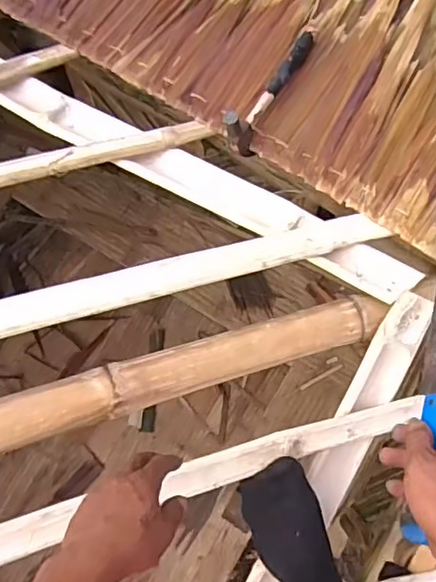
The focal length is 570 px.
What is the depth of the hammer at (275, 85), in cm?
86.2
